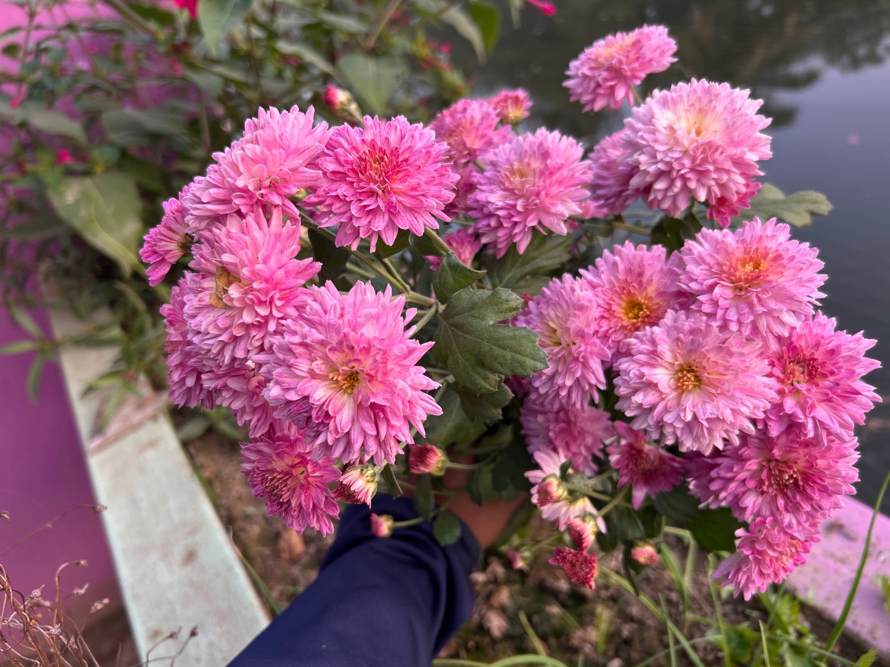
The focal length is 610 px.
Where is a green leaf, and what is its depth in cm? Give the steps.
Position in the image: (485, 339)
Edge pixels: (447, 304), (527, 376)
Span in pixels = √((527 − 447)² + (376 − 304)²) = 108 px
Actual span ≈ 4.7 cm
Distance from the camera = focal length × actual span / span in pixels = 610 × 4.7 / 108 = 26.5 cm
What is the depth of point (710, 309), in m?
0.256
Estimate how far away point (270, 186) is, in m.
0.239
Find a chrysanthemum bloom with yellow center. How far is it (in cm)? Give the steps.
Position in the image: (693, 381)
Edge pixels: (615, 367), (773, 397)
Span in pixels = √((773 − 615)² + (397 − 367)²) = 161 px
Actual span ≈ 6.7 cm
Distance from the camera = focal length × actual span / span in pixels = 610 × 6.7 / 161 = 25.4 cm
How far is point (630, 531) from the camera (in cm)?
32.3
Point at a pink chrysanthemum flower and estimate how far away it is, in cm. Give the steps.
Position in the image: (350, 372)
Edge pixels: (311, 287), (391, 461)
Span in pixels = √((391 − 311)² + (461 − 287)²) = 192 px
Actual span ≈ 6.9 cm
Distance from the camera = focal length × actual span / span in pixels = 610 × 6.9 / 192 = 21.9 cm
